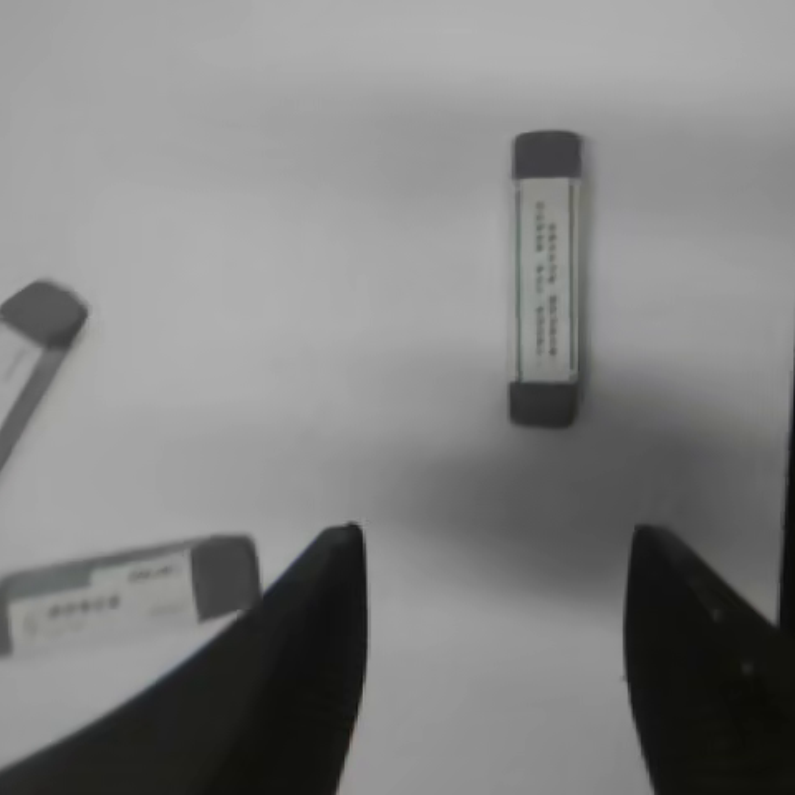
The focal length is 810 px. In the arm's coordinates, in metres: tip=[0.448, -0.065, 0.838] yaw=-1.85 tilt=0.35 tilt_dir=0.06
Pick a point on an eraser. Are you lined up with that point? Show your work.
Eraser: pixel (545, 280)
Where the gripper would land: (521, 496)
Offset right in the image ≈ 0.005 m
Offset up in the image ≈ 0.049 m
Image right, in the arm's axes = (cos(yaw), sin(yaw)) = (cos(-1.85), sin(-1.85)) = (-0.276, -0.961)
Image up, in the arm's axes = (-sin(yaw), cos(yaw)) = (0.961, -0.276)
Move = offset right × image right + offset up × image up = 0.005 × (-0.276, -0.961) + 0.049 × (0.961, -0.276) = (0.046, -0.018) m
Goal = tip + move = (0.448, -0.065) + (0.046, -0.018) = (0.494, -0.083) m
Length of the move = √(0.046² + (-0.018)²) = 0.049 m
Lined up (within 0.02 m)? 0.049 ≥ 0.02, so no
